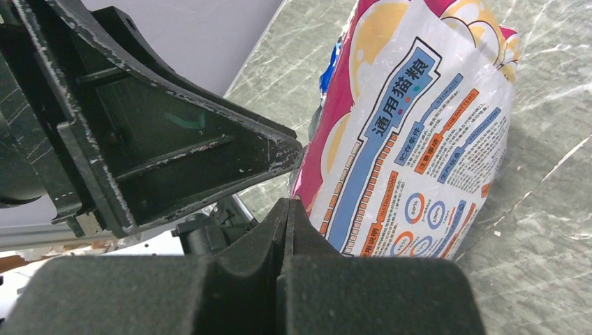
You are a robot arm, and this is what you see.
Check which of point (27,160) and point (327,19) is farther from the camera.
point (327,19)
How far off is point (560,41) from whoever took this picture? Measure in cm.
34.5 cm
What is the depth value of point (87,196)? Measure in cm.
12.3 cm
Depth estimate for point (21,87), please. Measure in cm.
10.6 cm
